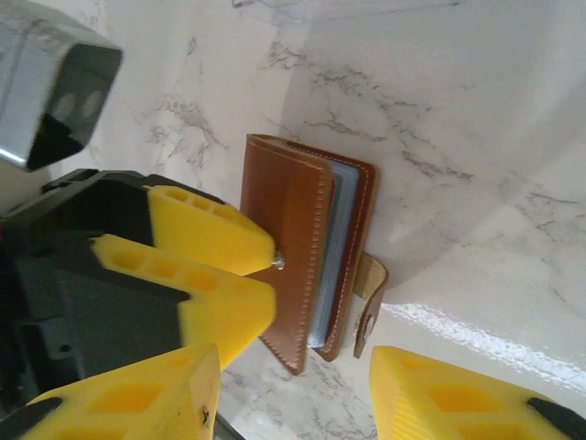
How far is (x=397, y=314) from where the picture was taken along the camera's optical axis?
0.16 m

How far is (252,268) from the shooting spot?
17.3 centimetres

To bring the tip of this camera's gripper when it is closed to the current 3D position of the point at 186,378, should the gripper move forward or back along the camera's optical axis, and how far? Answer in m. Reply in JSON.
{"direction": "back", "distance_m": 0.022}

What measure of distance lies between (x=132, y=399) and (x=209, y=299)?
41 mm

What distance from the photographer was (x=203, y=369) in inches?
3.14

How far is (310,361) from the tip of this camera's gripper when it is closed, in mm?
118

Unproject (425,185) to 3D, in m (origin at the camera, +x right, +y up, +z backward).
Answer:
(0.053, 0.015, -0.144)

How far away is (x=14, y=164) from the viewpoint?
110 millimetres

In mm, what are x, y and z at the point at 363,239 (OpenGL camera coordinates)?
(32, -7, -162)

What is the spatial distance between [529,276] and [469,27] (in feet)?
0.29

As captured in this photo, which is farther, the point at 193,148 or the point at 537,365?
the point at 193,148

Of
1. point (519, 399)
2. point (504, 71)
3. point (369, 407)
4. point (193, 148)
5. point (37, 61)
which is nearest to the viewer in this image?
point (519, 399)

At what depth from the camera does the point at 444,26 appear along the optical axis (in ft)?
0.43

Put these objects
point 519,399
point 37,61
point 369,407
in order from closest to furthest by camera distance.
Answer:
point 519,399 → point 37,61 → point 369,407

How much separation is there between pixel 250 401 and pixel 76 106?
21.5 centimetres

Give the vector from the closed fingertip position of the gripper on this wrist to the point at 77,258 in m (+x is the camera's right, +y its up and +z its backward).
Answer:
(-0.066, 0.025, -0.015)

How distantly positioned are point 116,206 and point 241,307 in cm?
8.6

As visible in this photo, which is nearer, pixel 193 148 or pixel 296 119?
pixel 296 119

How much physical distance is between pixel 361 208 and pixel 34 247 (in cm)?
12.3

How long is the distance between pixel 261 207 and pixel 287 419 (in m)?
0.14

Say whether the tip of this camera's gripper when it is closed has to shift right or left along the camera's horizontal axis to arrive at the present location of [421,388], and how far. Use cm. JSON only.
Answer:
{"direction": "right", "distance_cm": 2.4}

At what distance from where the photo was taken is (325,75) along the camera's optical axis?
0.558 ft

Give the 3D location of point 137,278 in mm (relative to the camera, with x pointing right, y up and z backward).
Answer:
(-46, -16, -107)

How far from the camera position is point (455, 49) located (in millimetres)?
129

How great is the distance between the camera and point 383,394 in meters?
0.08

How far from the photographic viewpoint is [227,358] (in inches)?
4.62

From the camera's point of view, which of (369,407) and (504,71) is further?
(369,407)
